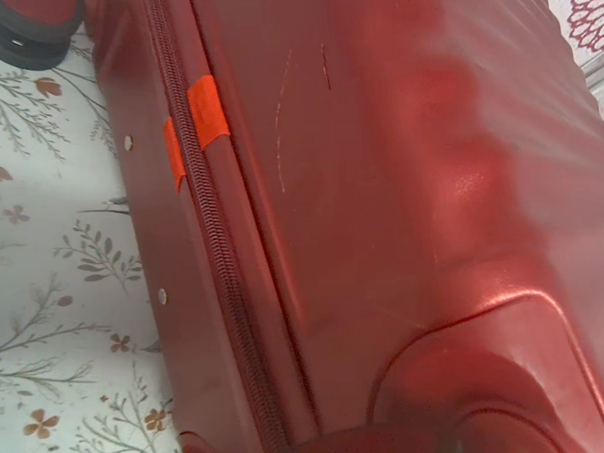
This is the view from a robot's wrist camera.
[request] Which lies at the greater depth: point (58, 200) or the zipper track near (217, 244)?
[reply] point (58, 200)
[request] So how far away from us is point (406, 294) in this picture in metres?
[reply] 0.12
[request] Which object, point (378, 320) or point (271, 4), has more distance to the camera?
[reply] point (271, 4)
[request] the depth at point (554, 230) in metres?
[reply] 0.13
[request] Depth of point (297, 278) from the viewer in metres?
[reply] 0.15
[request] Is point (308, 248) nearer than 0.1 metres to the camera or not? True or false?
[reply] False
